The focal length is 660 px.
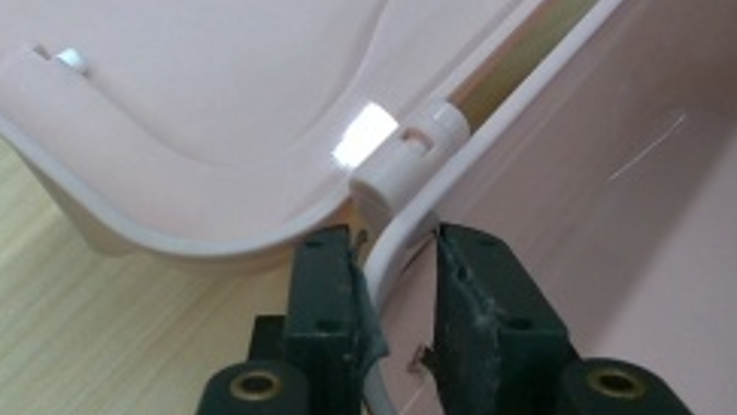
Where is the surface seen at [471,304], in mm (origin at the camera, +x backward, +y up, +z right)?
(-87, -13, 13)

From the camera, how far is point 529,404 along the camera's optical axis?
7.7cm

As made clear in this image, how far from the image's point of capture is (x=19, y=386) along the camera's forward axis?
0.213 meters

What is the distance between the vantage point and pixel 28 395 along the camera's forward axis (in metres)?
0.211

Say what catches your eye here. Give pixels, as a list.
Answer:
- lid (198, 22)

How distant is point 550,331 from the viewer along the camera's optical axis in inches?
2.98

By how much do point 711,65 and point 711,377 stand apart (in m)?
0.120

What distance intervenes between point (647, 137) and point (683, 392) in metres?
0.100

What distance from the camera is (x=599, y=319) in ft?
0.752

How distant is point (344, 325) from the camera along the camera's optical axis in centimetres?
7.8

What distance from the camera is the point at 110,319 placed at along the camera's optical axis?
8.90 inches

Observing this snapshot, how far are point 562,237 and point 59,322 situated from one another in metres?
0.182

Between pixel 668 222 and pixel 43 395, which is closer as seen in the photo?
pixel 43 395

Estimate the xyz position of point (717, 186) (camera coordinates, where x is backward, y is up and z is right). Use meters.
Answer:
(-0.259, 0.008, 0.135)

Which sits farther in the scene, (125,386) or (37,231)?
(37,231)

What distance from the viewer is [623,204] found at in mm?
254

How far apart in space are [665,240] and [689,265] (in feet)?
0.039
